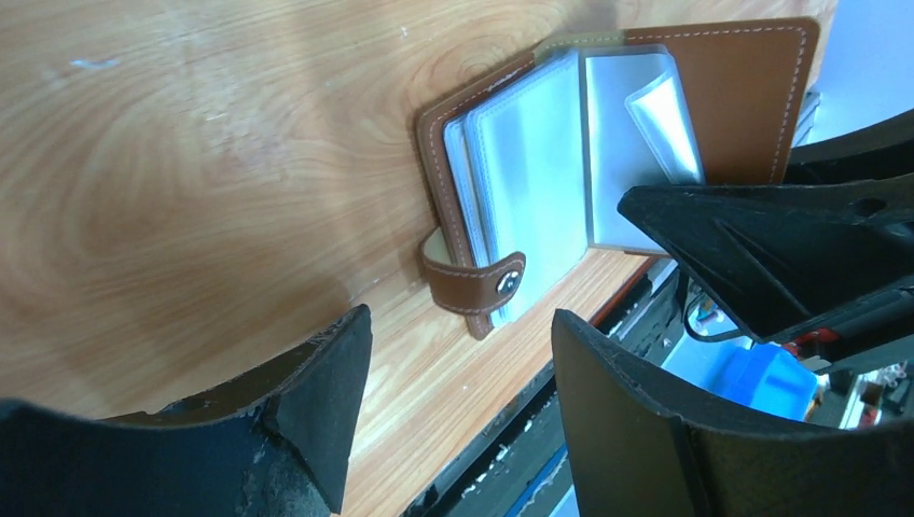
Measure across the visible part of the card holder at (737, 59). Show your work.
True span ≈ 13.2 cm
Opposite edges: (438, 228), (817, 30)
Span in the image = √((817 − 438)² + (228 − 30)²) = 428 px
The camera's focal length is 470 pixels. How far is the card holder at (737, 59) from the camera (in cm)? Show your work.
Distance = focal length × true span / span in the image = 470 × 13.2 / 428 = 14.5 cm
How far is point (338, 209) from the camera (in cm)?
13.5
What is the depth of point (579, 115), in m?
0.181
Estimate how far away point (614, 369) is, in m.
0.095
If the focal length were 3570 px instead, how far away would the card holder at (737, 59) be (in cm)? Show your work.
Distance = focal length × true span / span in the image = 3570 × 13.2 / 428 = 110.1 cm
